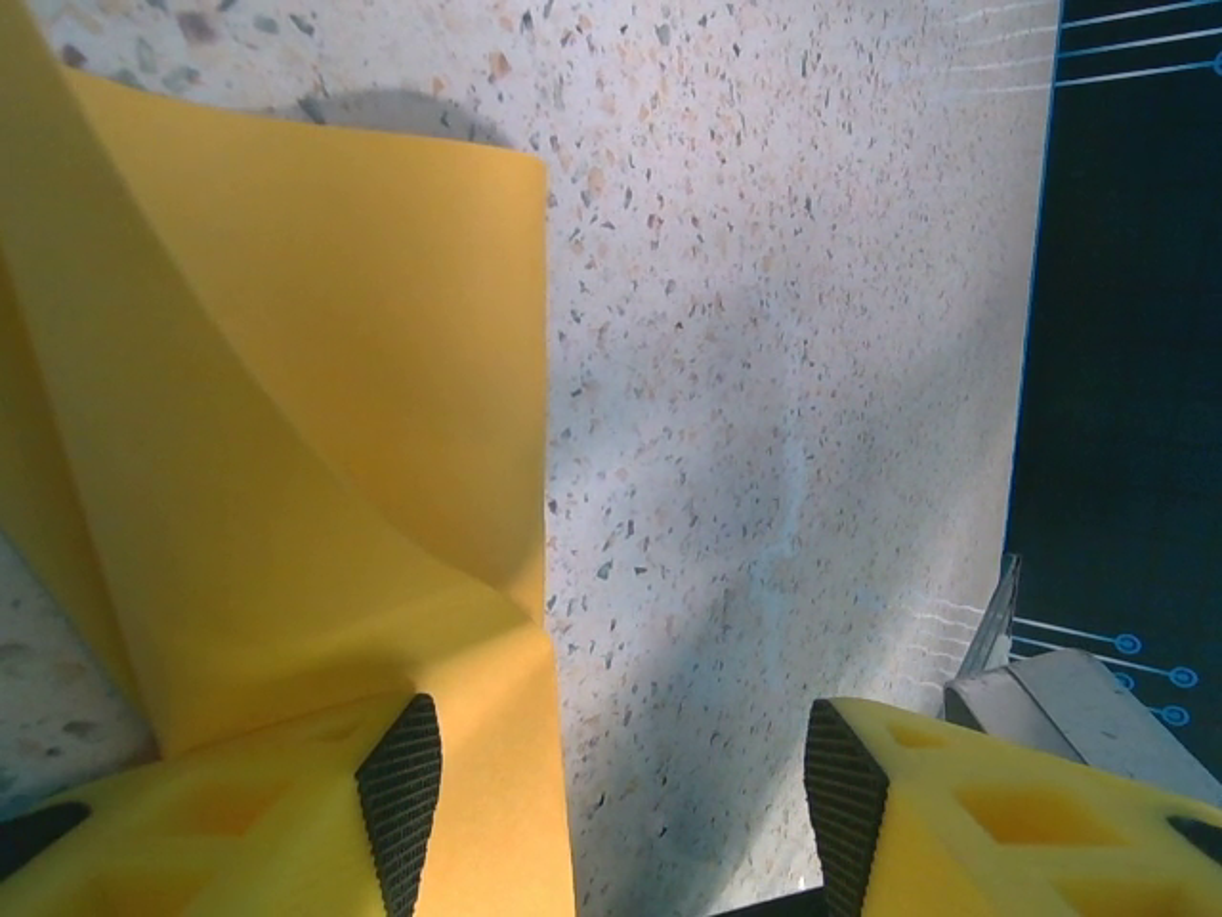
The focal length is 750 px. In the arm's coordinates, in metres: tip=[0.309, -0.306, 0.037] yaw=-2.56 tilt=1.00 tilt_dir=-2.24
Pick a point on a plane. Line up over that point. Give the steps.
Plane: pixel (289, 383)
Where the gripper would land: (484, 677)
Error right in the picture ≈ -0.024 m
Error up in the picture ≈ 0.043 m
Picture right, in the arm's axes = (cos(yaw), sin(yaw)) = (cos(-2.56), sin(-2.56)) = (-0.836, -0.549)
Picture up, in the arm's axes = (-sin(yaw), cos(yaw)) = (0.549, -0.836)
Move = error right · picture right + error up · picture up = -0.024 · (-0.836, -0.549) + 0.043 · (0.549, -0.836) = (0.044, -0.023) m
Target = tip + move = (0.309, -0.306) + (0.044, -0.023) = (0.353, -0.329) m
Length of the move = √(0.044² + (-0.023)²) = 0.050 m
Already lined up (within 0.02 m)? 0.050 ≥ 0.02, so no
